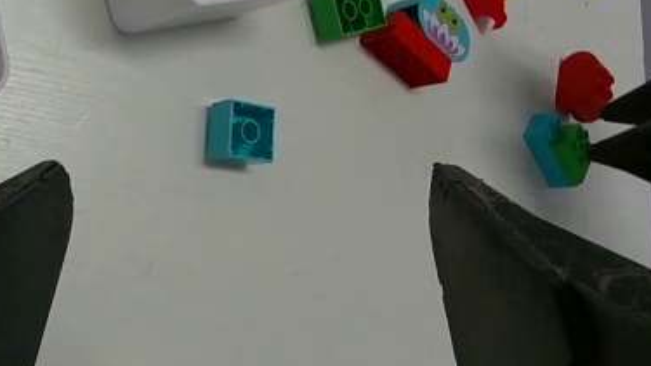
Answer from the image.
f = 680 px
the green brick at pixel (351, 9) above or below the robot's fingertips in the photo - Above.
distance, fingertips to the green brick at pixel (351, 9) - 12.4 inches.
